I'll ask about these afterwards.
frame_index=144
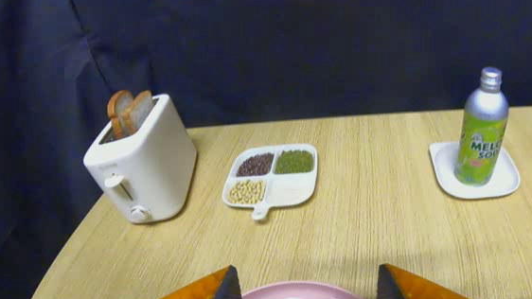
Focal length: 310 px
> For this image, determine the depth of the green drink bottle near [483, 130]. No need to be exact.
32 cm
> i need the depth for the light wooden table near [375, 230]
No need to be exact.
38 cm
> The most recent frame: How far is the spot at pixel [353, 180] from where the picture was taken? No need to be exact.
48 cm
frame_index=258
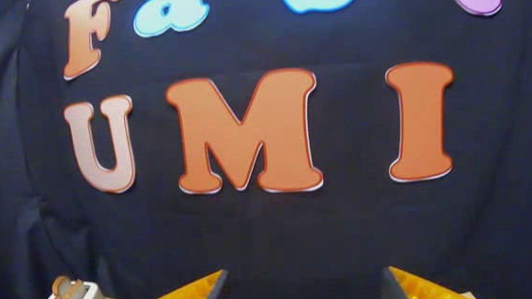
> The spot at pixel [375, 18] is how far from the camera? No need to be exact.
61 cm
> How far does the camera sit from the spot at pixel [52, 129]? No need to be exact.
85 cm
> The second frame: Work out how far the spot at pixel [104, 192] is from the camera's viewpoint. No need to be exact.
83 cm
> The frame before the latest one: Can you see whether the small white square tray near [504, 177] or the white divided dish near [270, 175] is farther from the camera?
the white divided dish
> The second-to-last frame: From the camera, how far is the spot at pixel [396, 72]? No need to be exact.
62 cm
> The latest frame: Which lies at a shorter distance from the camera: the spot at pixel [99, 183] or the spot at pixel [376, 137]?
the spot at pixel [376, 137]
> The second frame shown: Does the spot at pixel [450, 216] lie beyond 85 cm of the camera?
no
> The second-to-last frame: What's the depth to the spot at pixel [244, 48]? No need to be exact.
70 cm
